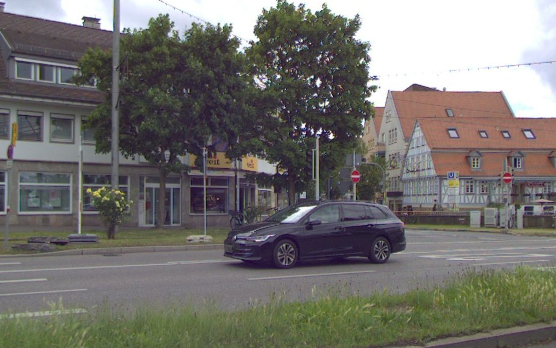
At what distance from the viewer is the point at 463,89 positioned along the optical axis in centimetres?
7987

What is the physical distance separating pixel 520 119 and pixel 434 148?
12483 mm

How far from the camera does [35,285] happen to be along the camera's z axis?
27.3ft

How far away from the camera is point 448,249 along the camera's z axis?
1574 cm

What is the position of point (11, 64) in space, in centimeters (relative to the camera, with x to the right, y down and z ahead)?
(-1368, -540, 2670)

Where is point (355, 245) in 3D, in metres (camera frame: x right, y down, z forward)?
(1.79, 1.61, 12.65)

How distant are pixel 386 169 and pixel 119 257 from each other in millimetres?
68679

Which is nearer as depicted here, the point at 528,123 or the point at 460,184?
the point at 460,184

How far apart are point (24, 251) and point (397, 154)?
64.8 m

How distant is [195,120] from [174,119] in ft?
3.02

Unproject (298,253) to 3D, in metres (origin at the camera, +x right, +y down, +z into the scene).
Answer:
(0.43, 1.67, 11.82)

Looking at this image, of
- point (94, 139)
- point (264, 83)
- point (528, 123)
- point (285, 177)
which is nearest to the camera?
point (94, 139)

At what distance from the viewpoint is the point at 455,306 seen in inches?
241

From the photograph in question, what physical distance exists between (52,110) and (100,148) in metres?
4.70

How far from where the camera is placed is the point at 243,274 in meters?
10.0

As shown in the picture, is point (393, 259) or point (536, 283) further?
point (393, 259)

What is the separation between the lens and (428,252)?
14.4 m

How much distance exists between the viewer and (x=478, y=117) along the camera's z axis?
215 ft

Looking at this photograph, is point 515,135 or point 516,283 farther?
point 515,135

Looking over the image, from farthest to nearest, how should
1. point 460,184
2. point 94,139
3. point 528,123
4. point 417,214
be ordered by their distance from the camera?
point 528,123 → point 460,184 → point 417,214 → point 94,139

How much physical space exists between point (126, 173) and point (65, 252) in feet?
56.6

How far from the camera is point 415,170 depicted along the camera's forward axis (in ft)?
214

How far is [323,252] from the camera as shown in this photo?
480 inches
